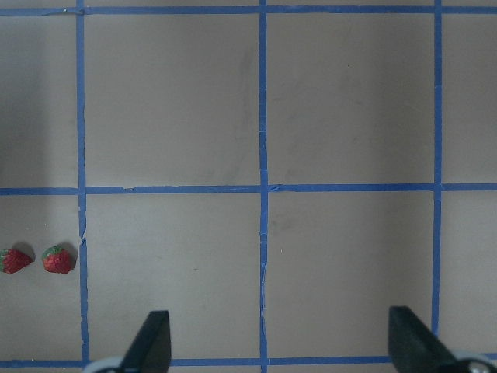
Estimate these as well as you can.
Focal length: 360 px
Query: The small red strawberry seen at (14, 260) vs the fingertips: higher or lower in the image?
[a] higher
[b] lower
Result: [a]
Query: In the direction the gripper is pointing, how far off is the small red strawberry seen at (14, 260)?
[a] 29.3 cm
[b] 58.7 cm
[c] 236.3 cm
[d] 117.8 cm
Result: [a]
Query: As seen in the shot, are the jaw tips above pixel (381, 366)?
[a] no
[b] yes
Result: [b]
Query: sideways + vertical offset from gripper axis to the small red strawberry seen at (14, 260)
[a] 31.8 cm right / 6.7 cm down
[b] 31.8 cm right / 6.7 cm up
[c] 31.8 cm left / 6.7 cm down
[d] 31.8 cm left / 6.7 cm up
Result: [c]
